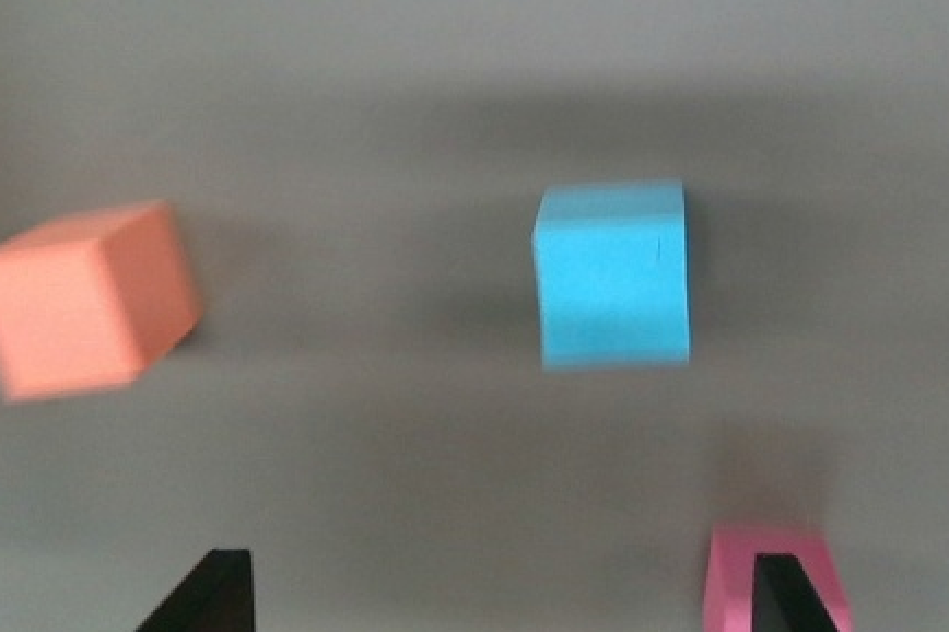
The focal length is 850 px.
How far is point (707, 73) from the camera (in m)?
0.366
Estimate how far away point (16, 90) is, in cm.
38.7
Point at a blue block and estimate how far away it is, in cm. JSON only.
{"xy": [608, 241], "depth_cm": 33.3}
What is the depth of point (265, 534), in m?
0.466
